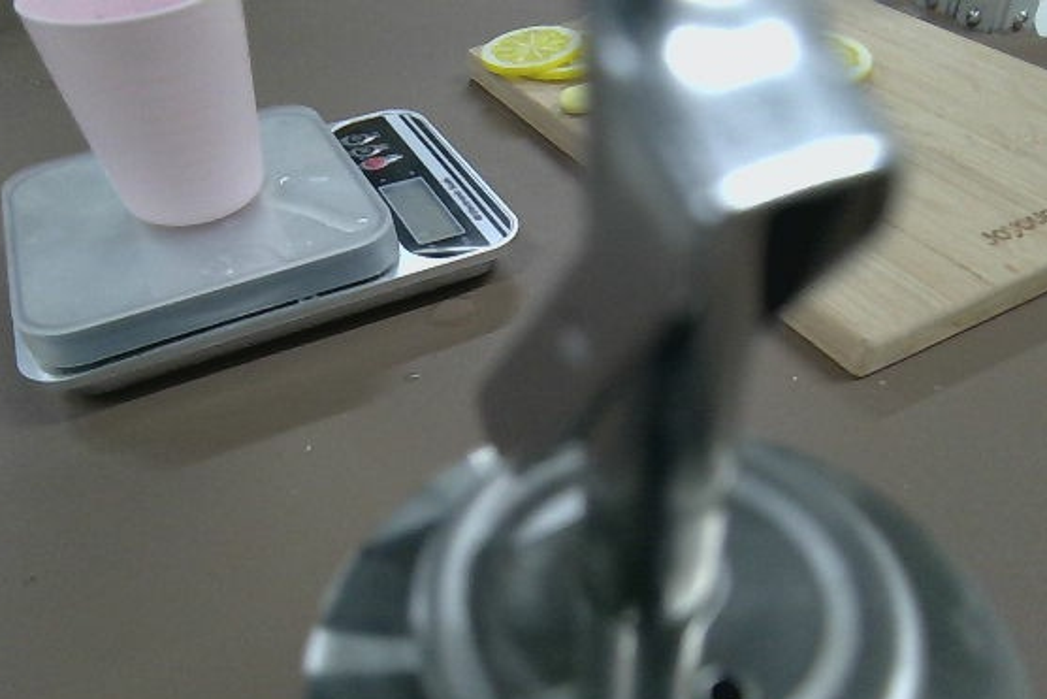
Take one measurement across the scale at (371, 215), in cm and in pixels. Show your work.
True size ~ 19.9 cm
Edge pixels: (9, 292), (480, 179)
Size in the image = sqrt((480 - 9)**2 + (292 - 179)**2) = 484 px
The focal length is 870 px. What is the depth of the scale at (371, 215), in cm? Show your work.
Depth = focal length * true size / size in the image = 870 * 19.9 / 484 = 35.8 cm
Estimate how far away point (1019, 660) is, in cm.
23.7
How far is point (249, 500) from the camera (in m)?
0.297
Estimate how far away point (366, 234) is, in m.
0.341
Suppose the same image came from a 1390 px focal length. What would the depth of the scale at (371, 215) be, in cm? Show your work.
Depth = focal length * true size / size in the image = 1390 * 19.9 / 484 = 57.2 cm
